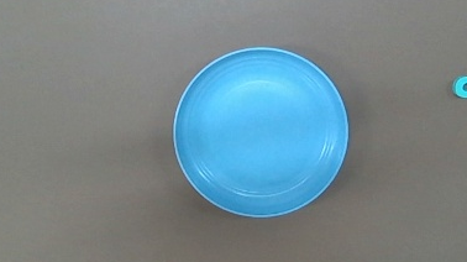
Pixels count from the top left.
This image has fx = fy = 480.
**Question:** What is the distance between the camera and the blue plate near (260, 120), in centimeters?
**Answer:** I'd say 55.5 centimeters.

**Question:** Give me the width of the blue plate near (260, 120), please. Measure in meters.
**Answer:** Maybe 0.196 meters.

